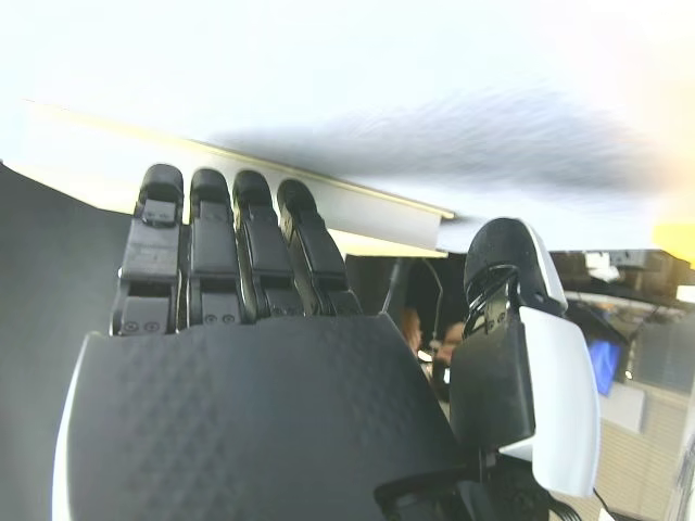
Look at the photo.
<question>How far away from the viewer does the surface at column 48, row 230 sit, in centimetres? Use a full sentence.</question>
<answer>Relative to the camera, the surface at column 48, row 230 sits at a depth of 43.1 cm.</answer>
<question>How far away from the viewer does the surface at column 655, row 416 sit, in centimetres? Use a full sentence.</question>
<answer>Relative to the camera, the surface at column 655, row 416 sits at a depth of 166.8 cm.</answer>
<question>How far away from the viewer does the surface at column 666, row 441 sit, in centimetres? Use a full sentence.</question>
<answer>Relative to the camera, the surface at column 666, row 441 sits at a depth of 163.1 cm.</answer>
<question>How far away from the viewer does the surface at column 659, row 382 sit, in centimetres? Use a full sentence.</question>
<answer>Relative to the camera, the surface at column 659, row 382 sits at a depth of 166.9 cm.</answer>
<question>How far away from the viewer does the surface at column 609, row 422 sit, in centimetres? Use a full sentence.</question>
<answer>Relative to the camera, the surface at column 609, row 422 sits at a depth of 179.2 cm.</answer>
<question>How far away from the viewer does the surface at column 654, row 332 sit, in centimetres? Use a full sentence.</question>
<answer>Relative to the camera, the surface at column 654, row 332 sits at a depth of 168.1 cm.</answer>
